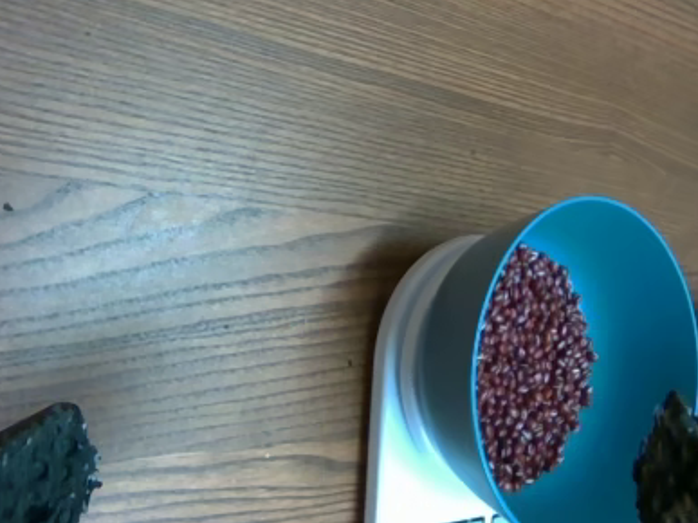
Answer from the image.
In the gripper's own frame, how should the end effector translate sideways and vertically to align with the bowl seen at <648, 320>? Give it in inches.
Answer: 6.1 inches to the right; 4.8 inches down
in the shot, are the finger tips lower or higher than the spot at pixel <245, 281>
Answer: lower
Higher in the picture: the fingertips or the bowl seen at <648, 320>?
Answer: the bowl seen at <648, 320>
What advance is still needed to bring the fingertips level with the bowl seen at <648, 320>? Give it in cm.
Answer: roughly 20.9 centimeters
